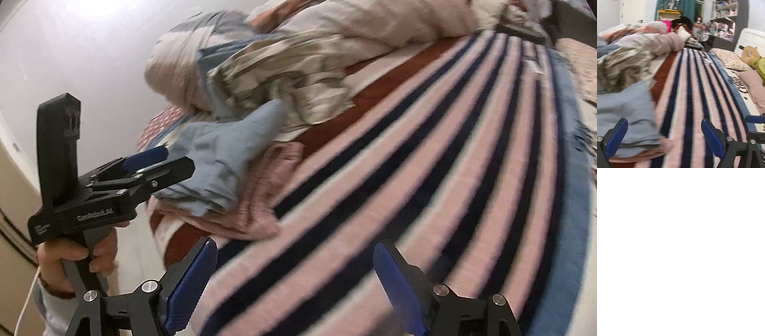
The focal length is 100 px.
Need depth of the striped blanket located at (696, 96) from the camera.
A) 27.1 cm B) 17.2 cm C) 42.6 cm D) 10.9 cm
-> C) 42.6 cm
For the log: distance between the spot at (624, 21) and the spot at (599, 33)?
A) 296.7 cm B) 546.1 cm
-> A) 296.7 cm
Relative to the camera, is the grey-blue pants located at (610, 113) farther off than the spot at (624, 21)?
A) No B) Yes
-> A) No
Say whether the spot at (681, 18) sits closer to the lens than the spot at (599, 33) does.
A) Yes B) No
-> B) No
